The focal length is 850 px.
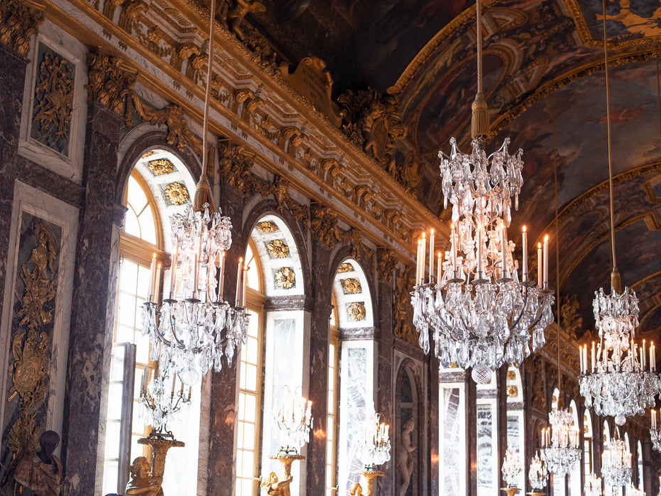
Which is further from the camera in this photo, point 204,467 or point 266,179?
point 266,179

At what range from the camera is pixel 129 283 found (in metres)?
9.30

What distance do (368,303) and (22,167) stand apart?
321 inches

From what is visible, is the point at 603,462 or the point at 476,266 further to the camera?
the point at 603,462

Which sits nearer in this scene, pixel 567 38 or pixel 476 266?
pixel 476 266

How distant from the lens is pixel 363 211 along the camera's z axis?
46.7 feet

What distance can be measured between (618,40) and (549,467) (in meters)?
9.51

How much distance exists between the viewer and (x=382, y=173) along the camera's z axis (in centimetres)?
1377

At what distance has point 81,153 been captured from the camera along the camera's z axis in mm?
7915

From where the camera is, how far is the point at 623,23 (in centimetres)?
1578

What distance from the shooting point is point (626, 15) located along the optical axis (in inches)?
608

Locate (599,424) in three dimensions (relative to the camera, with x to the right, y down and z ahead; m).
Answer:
(10.48, 6.85, 33.10)

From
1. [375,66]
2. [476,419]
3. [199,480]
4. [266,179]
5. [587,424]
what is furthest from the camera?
[587,424]

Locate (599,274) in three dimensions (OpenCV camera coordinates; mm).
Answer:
(9340, 907, 29498)

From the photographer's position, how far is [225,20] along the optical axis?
9964 millimetres

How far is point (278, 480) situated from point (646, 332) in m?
31.6

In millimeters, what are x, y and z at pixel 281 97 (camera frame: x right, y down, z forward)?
(-635, -1923, 10951)

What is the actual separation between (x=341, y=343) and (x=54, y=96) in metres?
7.98

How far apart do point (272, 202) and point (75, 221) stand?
404 centimetres

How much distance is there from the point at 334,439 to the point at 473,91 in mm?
7110

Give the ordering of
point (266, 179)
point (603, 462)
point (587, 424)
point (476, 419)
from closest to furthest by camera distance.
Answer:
point (266, 179) < point (476, 419) < point (603, 462) < point (587, 424)

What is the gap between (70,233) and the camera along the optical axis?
7.61 meters

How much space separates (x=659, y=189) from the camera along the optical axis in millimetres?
24465
